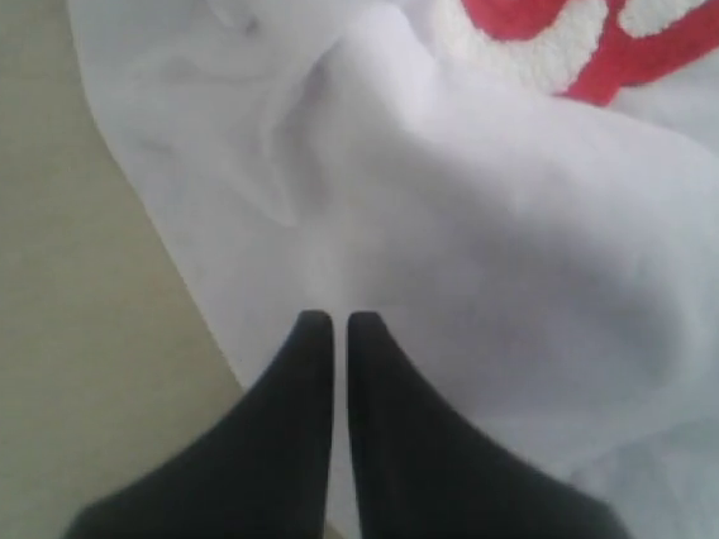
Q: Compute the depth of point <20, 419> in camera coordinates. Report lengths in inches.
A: 5.8 inches
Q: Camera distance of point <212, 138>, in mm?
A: 144 millimeters
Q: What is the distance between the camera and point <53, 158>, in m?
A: 0.142 meters
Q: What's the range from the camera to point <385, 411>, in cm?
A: 8.5 centimeters
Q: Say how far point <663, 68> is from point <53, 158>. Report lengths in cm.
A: 15.2 centimeters
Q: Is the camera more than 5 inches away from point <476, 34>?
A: yes
